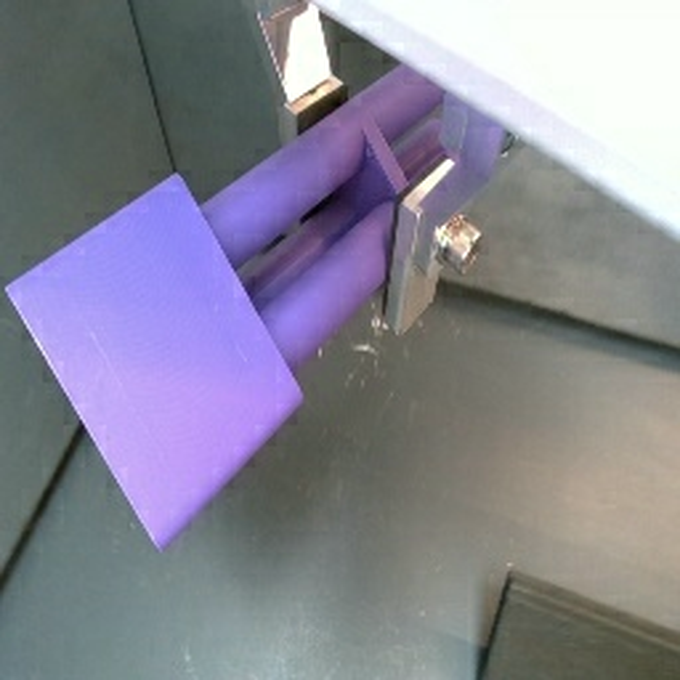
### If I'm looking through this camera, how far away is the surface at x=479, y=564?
18.7 centimetres

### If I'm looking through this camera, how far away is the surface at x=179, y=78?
25.7 centimetres

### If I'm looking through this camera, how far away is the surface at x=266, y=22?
12.6 centimetres

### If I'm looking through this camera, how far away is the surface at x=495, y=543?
19.1 centimetres

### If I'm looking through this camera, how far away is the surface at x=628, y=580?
18.4 centimetres

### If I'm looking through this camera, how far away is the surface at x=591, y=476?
20.3 centimetres

